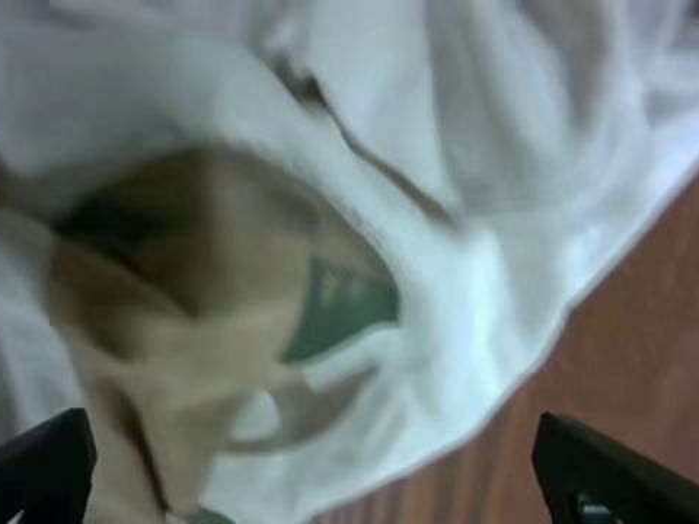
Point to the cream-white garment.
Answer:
(475,189)

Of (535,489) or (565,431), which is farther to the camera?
(535,489)

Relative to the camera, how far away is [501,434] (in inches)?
6.80

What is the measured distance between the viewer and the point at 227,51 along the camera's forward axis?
9.5 cm

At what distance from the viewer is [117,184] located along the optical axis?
0.098 metres

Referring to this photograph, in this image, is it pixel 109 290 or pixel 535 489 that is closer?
pixel 109 290

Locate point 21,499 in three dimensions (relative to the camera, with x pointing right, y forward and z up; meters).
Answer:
(-0.050, 0.069, -0.036)

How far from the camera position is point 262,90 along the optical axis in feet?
0.324

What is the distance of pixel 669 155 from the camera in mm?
124

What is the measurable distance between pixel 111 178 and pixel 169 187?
1.3cm

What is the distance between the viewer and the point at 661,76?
0.378ft

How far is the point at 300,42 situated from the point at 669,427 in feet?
0.574

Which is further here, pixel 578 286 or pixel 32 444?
pixel 578 286

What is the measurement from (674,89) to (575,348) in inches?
3.14

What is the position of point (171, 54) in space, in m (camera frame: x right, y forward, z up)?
(-0.035, 0.091, 0.041)

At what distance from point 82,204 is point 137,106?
25mm

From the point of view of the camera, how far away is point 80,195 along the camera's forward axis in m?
0.098

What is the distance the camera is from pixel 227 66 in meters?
0.095
